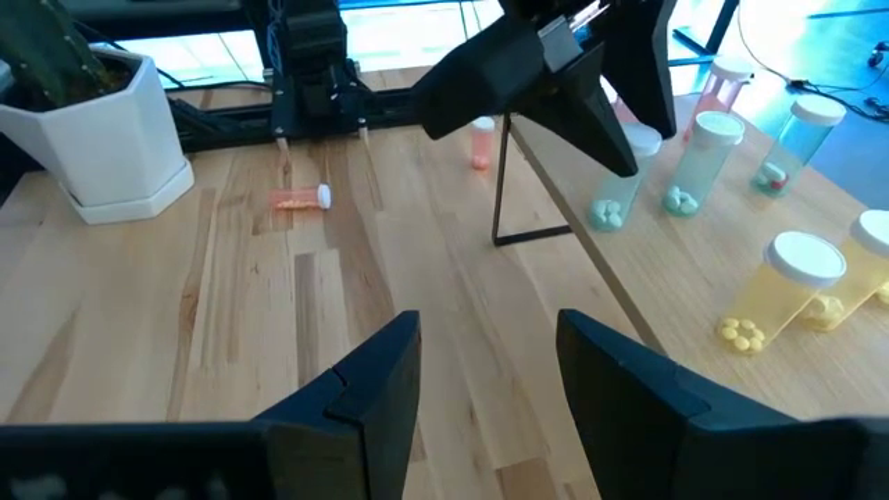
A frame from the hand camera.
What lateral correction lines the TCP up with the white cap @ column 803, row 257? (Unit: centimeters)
Right: 13.2cm
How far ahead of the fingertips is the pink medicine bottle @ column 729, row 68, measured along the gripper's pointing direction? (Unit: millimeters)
Approximately 238mm
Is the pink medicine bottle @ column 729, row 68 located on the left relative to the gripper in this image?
No
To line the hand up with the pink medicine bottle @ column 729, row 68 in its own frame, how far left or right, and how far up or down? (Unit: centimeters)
Right: 18.1cm; up: 6.5cm
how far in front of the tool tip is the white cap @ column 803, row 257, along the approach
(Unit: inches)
Approximately 2.9in
